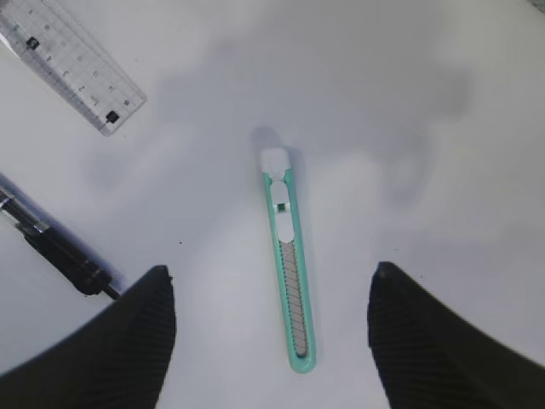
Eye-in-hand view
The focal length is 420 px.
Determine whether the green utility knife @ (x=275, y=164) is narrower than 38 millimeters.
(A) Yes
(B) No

(A)

